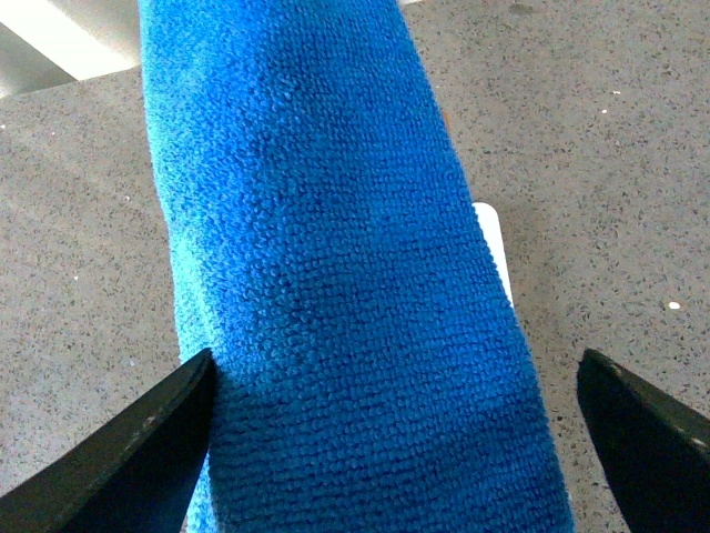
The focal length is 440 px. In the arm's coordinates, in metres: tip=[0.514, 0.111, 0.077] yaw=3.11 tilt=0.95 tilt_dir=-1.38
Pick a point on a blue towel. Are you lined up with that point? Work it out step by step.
Blue towel: pixel (378, 408)
Where the gripper would land if it went straight down: (393, 366)
Gap right in the image ≈ 0.000 m
Gap up in the image ≈ -0.010 m
Image right, in the arm's axes = (cos(yaw), sin(yaw)) = (cos(3.11), sin(3.11)) = (-1.000, 0.032)
Image up, in the arm's axes = (-sin(yaw), cos(yaw)) = (-0.032, -1.000)
Move = gap right × image right + gap up × image up = 0.000 × (-1.000, 0.032) + (-0.010) × (-0.032, -1.000) = (0.000, 0.010) m
New position = tip + move = (0.514, 0.111) + (0.000, 0.010) = (0.514, 0.121) m
Distance to move = √(0.000² + 0.010²) = 0.010 m
Lined up (within 0.02 m)? 0.010 < 0.02, so yes
